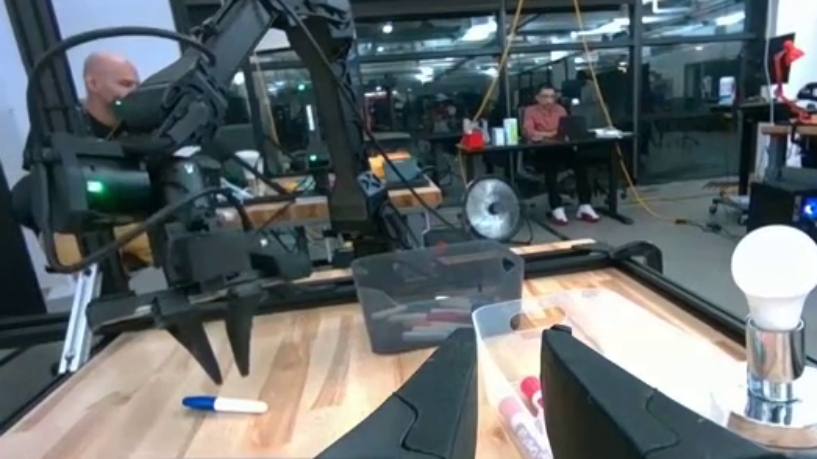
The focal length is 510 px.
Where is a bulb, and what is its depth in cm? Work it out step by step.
Location: (775, 256)
Edge pixels: (751, 316), (795, 228)
Apparent size = √((795 - 751)² + (316 - 228)²) = 98 px
True size ≈ 7.1 cm
Distance = focal length · true size / apparent size = 510 · 7.1 / 98 = 36.9 cm
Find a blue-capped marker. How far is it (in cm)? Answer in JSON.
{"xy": [202, 403], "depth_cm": 48.2}
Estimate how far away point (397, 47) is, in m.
3.847
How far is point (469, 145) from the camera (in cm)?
351.3
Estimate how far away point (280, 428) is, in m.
0.448
